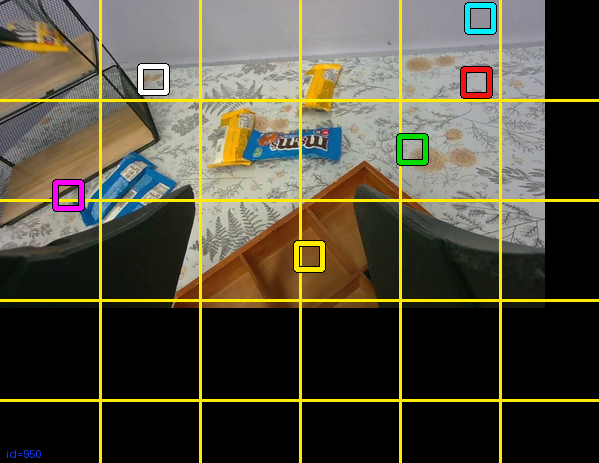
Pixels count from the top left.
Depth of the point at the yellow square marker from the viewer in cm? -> around 31.0 cm
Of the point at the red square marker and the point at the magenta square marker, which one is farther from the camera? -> the point at the magenta square marker
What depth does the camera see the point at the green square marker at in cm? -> around 36.9 cm
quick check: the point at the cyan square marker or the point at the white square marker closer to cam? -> the point at the cyan square marker
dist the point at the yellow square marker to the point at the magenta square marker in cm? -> around 43.8 cm
